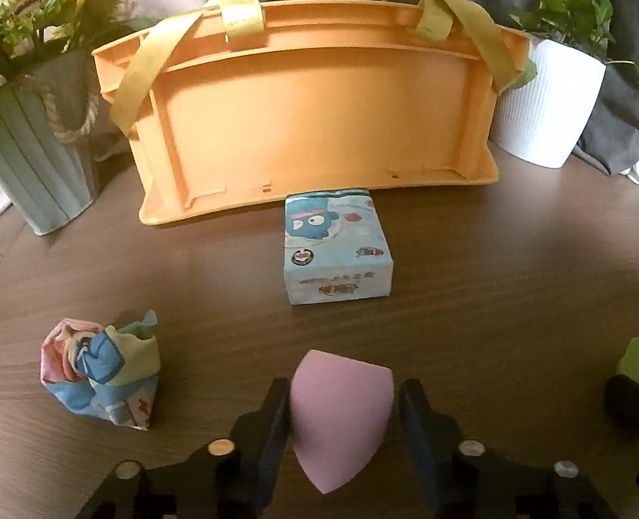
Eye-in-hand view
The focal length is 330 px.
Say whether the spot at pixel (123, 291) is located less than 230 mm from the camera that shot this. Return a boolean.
True

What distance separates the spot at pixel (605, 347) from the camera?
130 mm

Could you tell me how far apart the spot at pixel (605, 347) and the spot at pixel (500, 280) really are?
80 mm

